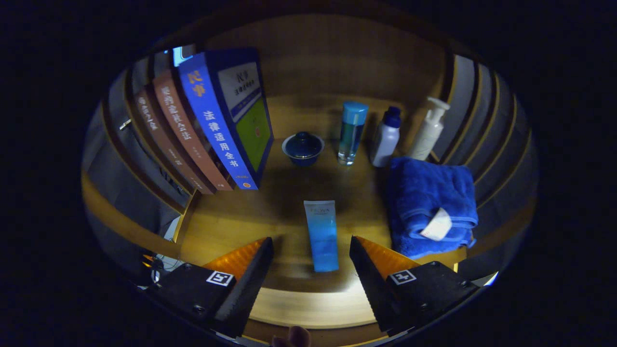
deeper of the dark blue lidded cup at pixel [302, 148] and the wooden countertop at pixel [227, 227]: dark blue lidded cup
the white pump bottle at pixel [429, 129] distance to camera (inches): 8.4
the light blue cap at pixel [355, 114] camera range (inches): 7.5
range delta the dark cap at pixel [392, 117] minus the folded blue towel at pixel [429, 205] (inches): 2.0
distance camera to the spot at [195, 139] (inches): 6.2
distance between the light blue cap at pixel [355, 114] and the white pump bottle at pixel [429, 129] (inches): 6.1
